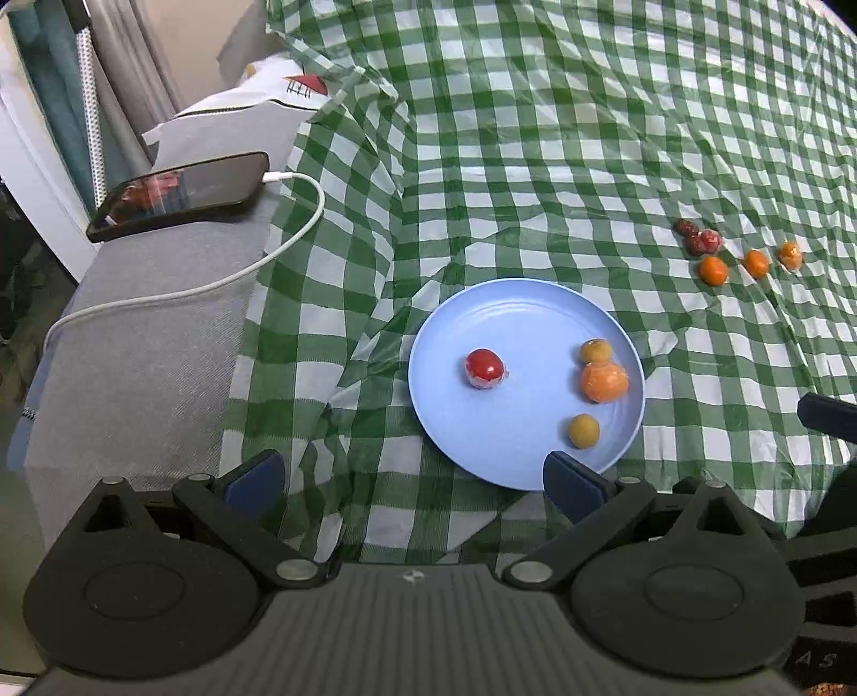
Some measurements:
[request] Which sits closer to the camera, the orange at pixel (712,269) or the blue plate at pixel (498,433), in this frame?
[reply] Looking at the orange at pixel (712,269) and the blue plate at pixel (498,433), the camera sits closer to the blue plate.
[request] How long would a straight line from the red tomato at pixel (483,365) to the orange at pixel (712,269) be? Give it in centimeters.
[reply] The straight-line distance between the red tomato at pixel (483,365) and the orange at pixel (712,269) is 31.5 centimeters.
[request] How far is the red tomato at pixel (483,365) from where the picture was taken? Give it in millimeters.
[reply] The red tomato at pixel (483,365) has a depth from the camera of 315 millimeters.
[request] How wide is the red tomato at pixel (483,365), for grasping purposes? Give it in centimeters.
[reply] A grasp on the red tomato at pixel (483,365) requires a jaw opening of about 2.9 centimeters.
